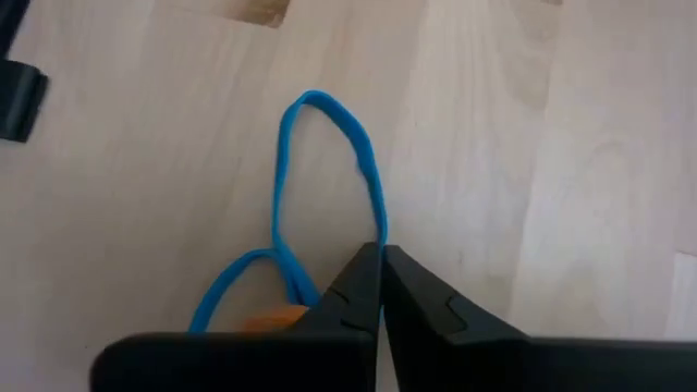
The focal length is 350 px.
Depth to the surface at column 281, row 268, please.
10.8 centimetres.
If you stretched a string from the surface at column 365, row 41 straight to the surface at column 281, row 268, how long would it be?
7.9 centimetres.
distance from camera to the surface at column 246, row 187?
11.2 centimetres.
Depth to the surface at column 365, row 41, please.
11.8 centimetres.
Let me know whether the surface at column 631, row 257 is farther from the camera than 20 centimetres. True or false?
False.
